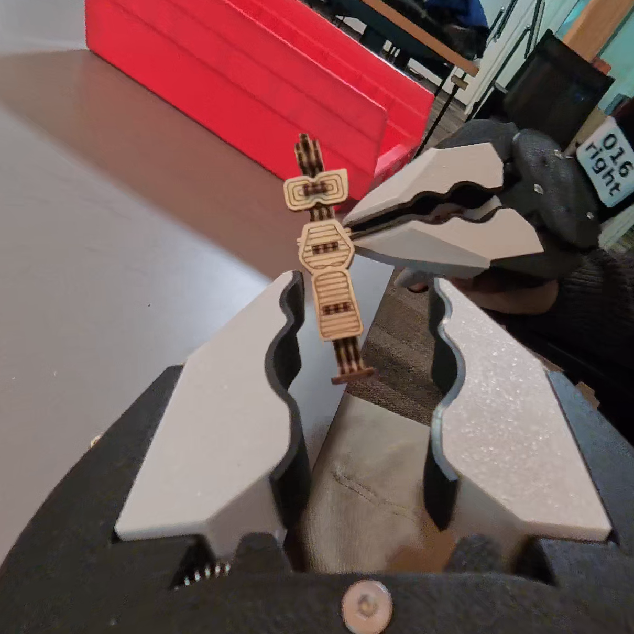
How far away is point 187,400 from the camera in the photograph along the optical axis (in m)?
0.09

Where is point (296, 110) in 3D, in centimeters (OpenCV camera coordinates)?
(-1.1, -16.7, 35.0)

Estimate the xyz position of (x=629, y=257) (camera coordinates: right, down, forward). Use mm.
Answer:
(264, -49, 316)

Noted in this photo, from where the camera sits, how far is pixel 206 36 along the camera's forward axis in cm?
35.1

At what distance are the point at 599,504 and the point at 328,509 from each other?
0.839ft

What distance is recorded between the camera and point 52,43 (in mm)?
396

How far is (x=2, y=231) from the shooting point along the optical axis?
0.759 feet

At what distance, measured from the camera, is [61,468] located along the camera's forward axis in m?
0.17

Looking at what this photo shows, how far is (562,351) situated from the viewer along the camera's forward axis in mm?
339

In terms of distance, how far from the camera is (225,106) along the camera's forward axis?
0.38m

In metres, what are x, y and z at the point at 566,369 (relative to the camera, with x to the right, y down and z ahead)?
(0.227, 0.048, 0.346)

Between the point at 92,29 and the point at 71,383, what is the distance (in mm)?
355

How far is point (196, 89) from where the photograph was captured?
383mm

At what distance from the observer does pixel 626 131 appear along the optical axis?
189 millimetres
